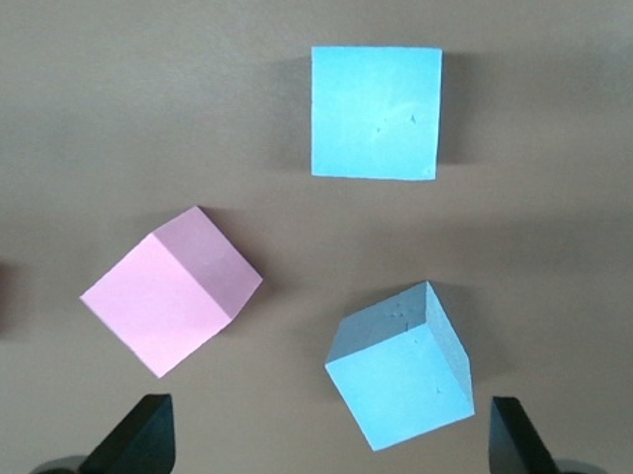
Input: Tell me whether the tilted blue block at (400, 366) is left or right of the end effector.
Output: Right
Input: Would the gripper still be short of the tilted blue block at (400, 366) after advancing 20 cm in the direction it points? (yes/no)
Output: No
